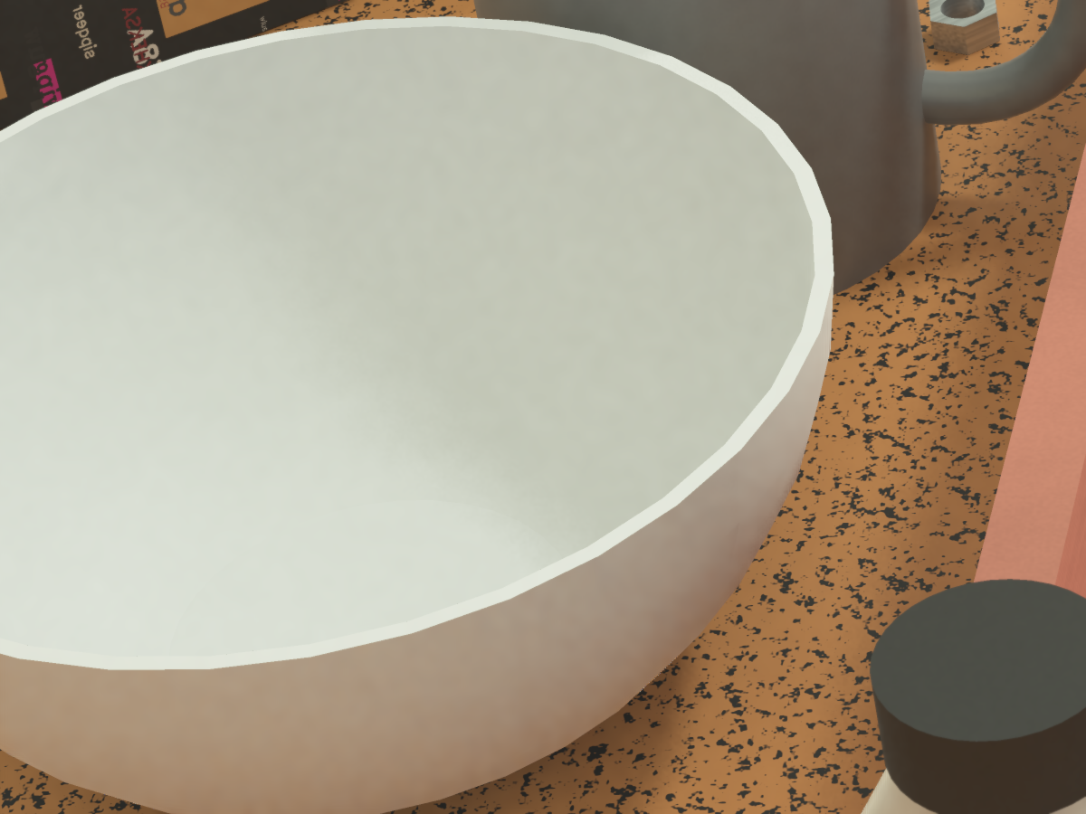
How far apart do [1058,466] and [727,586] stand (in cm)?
6.9

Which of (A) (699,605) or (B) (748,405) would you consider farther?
(B) (748,405)

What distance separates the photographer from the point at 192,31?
0.964 metres

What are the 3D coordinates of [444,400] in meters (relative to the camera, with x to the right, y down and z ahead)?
(-0.017, -0.001, 0.839)

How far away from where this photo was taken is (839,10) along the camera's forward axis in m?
0.836

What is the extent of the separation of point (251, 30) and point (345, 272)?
13.8 cm

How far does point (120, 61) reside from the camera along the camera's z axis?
96.1 cm

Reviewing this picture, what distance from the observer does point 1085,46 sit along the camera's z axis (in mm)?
857

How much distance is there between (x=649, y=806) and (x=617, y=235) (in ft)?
0.369

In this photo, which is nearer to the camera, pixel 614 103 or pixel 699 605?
pixel 699 605

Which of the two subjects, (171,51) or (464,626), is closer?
(464,626)

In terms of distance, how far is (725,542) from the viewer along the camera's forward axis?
726mm

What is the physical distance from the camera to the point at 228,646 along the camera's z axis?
806 millimetres

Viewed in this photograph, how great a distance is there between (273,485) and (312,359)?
2.4cm

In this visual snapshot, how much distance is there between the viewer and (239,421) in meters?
0.840

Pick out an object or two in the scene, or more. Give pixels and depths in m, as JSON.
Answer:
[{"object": "bowl", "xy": [385, 404], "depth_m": 0.841}]

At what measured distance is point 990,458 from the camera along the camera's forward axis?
819 millimetres

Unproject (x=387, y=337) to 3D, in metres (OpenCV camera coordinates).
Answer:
(-0.027, -0.012, 0.843)
